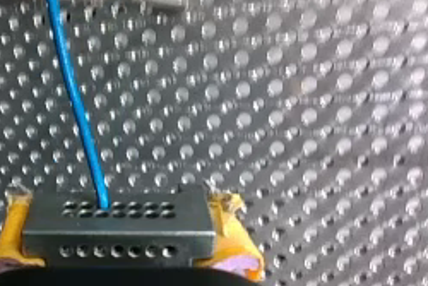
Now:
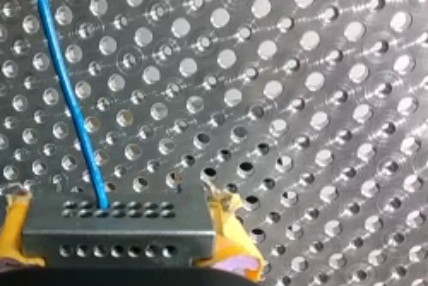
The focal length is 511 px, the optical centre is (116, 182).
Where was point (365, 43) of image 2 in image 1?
[349, 273]
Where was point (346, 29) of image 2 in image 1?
[337, 261]
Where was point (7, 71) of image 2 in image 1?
hidden
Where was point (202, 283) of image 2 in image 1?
on the gripper
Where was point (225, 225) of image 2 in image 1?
on the gripper
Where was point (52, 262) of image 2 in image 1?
on the gripper
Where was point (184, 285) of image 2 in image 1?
on the gripper
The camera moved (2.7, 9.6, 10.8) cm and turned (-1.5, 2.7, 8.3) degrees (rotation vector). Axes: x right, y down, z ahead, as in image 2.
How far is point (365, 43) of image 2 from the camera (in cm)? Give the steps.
Match in image 1: (349, 273)
Lens distortion: small
Without the rotation = (349, 273) rotated by (1.5, -2.7, -8.3) degrees = (329, 226)
Disparity in y = 226 - 43 = 183 px
Pixels from centre = 226 - 182 = 44 px
Depth = (focal length * move down - pixels from centre * move ahead) / disparity = (511 * 9.6 - 44 * 10.8) / 183 = (4905.6 - 475.2) / 183 = 4430.4 / 183 = 24.2 cm
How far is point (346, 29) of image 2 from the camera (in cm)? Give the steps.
Match in image 1: (337, 261)
Lens distortion: small
Without the rotation = (337, 261) rotated by (1.5, -2.7, -8.3) degrees = (316, 216)
Disparity in y = 216 - 29 = 187 px
Pixels from centre = 216 - 182 = 34 px
Depth = (focal length * move down - pixels from centre * move ahead) / disparity = (511 * 9.6 - 34 * 10.8) / 187 = (4905.6 - 367.2) / 187 = 4538.4 / 187 = 24.3 cm
